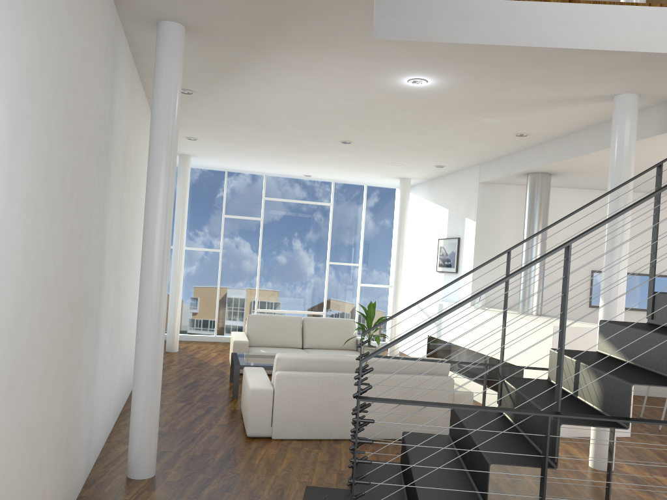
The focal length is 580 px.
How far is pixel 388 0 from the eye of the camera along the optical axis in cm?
307

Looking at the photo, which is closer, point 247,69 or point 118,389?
point 247,69

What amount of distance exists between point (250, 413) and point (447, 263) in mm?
3806

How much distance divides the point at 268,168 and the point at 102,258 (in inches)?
189

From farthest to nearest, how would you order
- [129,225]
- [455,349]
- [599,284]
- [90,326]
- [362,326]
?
[599,284] → [455,349] → [362,326] → [129,225] → [90,326]

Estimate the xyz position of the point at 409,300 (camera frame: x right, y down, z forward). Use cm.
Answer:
(107, 50, 816)

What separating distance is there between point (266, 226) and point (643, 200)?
654cm

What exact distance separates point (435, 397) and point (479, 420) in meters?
1.36

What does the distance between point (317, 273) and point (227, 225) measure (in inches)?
58.2

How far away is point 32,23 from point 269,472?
2513mm

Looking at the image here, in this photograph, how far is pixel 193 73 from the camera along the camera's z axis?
152 inches

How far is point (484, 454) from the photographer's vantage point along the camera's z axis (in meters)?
2.23

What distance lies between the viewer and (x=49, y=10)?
1754mm

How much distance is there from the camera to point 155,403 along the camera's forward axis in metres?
3.05

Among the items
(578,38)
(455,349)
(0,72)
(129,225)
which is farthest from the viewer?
(455,349)

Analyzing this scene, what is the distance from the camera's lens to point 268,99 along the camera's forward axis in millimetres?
4375

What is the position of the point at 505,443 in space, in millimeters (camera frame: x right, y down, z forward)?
(710, 739, 2389)

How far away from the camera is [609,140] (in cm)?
431

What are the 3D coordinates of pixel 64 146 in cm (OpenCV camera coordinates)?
(-95, -42, 204)

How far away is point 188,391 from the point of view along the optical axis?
198 inches

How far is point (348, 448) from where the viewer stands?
3.77 metres

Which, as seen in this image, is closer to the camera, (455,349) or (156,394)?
(156,394)

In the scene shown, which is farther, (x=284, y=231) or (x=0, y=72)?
(x=284, y=231)
